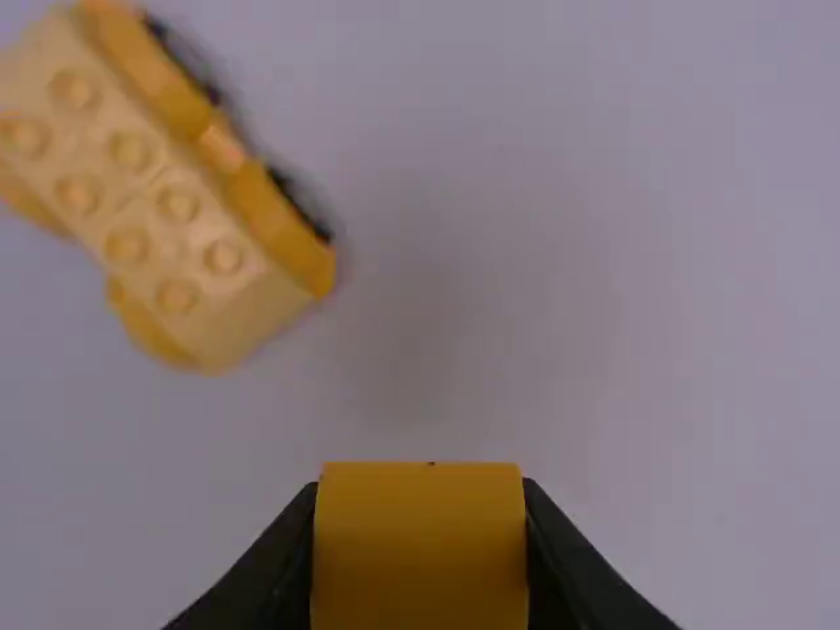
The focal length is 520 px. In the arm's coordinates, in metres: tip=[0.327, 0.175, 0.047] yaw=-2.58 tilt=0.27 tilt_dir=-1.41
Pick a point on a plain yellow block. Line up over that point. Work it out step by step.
Plain yellow block: pixel (420, 553)
Where the gripper would land: (425, 509)
Error right in the picture ≈ -0.002 m
Error up in the picture ≈ 0.004 m
Picture right, in the arm's axes = (cos(yaw), sin(yaw)) = (cos(-2.58), sin(-2.58)) = (-0.846, -0.533)
Picture up, in the arm's axes = (-sin(yaw), cos(yaw)) = (0.533, -0.846)
Move = error right * picture right + error up * picture up = -0.002 * (-0.846, -0.533) + 0.004 * (0.533, -0.846) = (0.004, -0.002) m
Target = tip + move = (0.327, 0.175) + (0.004, -0.002) = (0.331, 0.173) m
Distance to move = sqrt(0.004^2 + (-0.002)^2) = 0.004 m
Lined up to begin with (within 0.02 m)? 0.004 < 0.02, so yes
